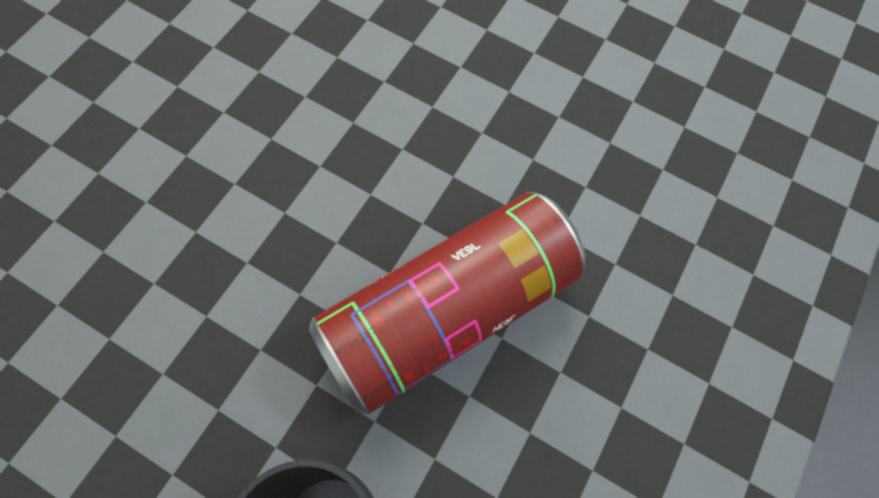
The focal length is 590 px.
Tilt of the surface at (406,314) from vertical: 87°
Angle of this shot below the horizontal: 69°
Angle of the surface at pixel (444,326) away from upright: 57°
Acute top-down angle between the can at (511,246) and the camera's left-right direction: 33°
